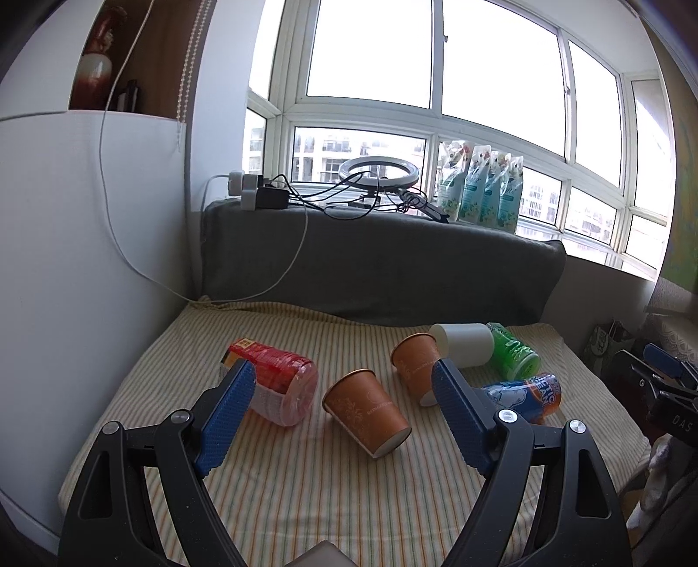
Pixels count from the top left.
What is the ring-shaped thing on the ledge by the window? It looks like a ring light.
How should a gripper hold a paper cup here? Grip it gently around the sides so that it doesn't get crushed.
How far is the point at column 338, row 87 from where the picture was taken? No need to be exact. 100 cm.
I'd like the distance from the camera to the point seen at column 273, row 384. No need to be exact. 25 cm.
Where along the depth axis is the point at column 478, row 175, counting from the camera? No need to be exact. 61 cm.
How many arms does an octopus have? An octopus has eight arms.
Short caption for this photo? Robot gripper facing cups and bottles by a window
